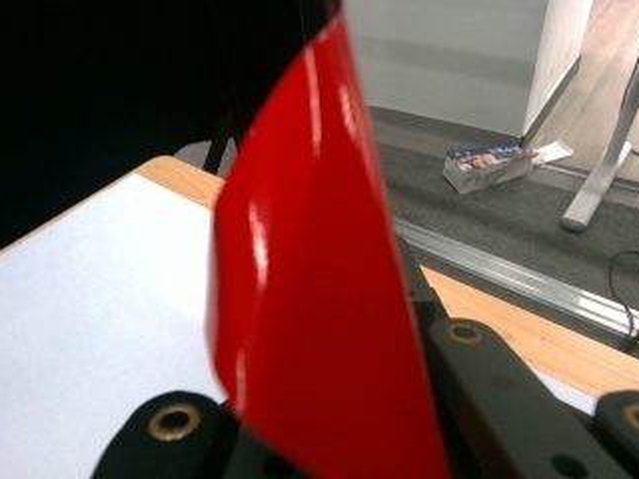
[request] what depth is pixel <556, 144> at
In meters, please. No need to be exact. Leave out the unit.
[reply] 1.49
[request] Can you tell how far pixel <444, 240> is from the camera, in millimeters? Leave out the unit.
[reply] 1239
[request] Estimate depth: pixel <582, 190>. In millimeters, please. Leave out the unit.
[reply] 1277
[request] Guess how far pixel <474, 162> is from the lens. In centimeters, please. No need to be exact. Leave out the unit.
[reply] 138
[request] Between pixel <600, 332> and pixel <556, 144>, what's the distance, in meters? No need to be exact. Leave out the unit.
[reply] 0.78
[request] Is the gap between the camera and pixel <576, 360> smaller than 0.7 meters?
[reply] Yes.
